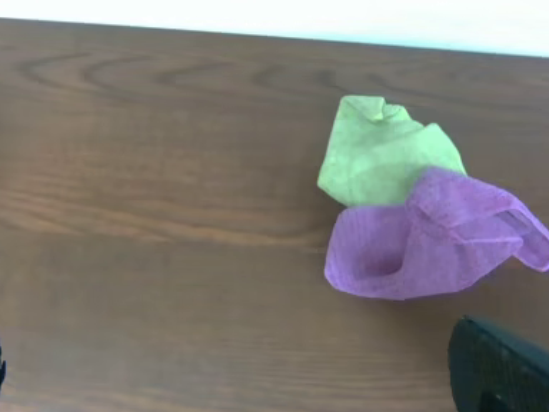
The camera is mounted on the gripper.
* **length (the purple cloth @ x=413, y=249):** 20.8 cm
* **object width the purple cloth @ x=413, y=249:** 12.5 cm
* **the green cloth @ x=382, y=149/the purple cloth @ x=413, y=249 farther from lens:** the green cloth
